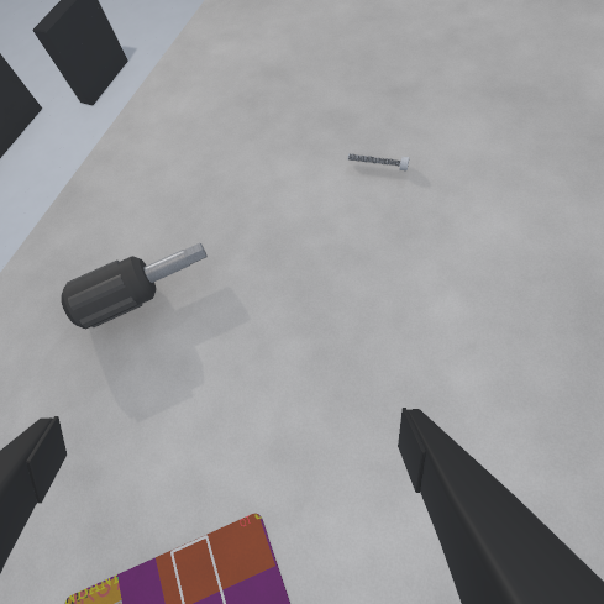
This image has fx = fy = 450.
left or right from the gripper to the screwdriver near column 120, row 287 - Left
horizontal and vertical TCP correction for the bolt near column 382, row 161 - Right: 3.1 inches, up: 2.3 inches
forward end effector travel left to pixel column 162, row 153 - 7.6 inches
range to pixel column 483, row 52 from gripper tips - 11.2 inches
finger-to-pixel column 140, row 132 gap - 9.2 inches
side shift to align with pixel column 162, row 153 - Left: 2.1 inches
